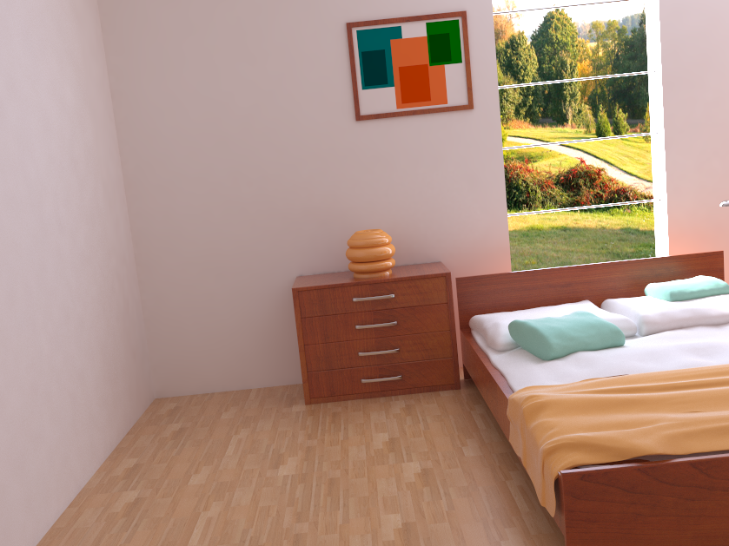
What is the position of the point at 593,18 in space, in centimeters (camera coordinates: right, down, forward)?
(182, -203, 617)

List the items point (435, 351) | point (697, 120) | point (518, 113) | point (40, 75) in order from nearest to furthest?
1. point (40, 75)
2. point (435, 351)
3. point (697, 120)
4. point (518, 113)

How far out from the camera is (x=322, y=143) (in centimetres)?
422

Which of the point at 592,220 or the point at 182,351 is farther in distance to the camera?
the point at 592,220

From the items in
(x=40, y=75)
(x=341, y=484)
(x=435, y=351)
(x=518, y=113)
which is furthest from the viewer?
(x=518, y=113)

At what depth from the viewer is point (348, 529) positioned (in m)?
2.59

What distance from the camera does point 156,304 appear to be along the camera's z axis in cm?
432

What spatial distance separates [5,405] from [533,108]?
191 inches

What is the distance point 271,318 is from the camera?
4.35m

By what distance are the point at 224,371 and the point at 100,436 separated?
1024mm

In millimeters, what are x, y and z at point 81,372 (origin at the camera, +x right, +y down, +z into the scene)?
(-1219, 430, 3303)

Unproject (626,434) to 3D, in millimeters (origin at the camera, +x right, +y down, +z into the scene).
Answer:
(786, 484, 2310)

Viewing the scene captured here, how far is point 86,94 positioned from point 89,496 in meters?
1.91

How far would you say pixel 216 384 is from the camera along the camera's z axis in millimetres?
4398

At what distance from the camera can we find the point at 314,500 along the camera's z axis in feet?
9.35

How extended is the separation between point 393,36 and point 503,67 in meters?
2.33

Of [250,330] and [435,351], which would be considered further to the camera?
[250,330]

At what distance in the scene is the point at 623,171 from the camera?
20.8 ft

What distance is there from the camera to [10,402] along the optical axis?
2627 millimetres

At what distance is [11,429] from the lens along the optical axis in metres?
2.61

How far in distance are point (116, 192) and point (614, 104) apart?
4.09m

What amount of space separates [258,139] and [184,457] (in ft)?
5.77

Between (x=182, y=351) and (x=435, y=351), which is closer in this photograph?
(x=435, y=351)
